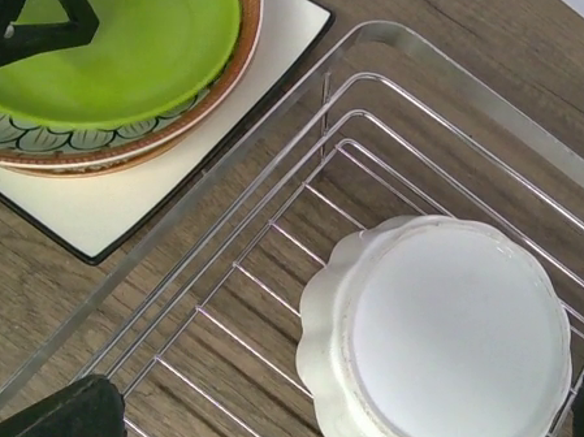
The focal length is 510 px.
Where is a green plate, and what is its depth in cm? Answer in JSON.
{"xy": [121, 30], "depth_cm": 28.2}
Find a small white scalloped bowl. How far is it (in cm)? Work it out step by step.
Location: (442, 349)
Opposite edges: (312, 397), (558, 299)
Apparent size = sqrt((558 - 312)**2 + (397 - 299)**2) = 265 px
True size ~ 12.8 cm
Depth = focal length * true size / apparent size = 510 * 12.8 / 265 = 24.6 cm
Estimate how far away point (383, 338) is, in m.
0.223
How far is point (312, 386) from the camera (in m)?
0.243
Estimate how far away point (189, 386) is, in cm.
26.8
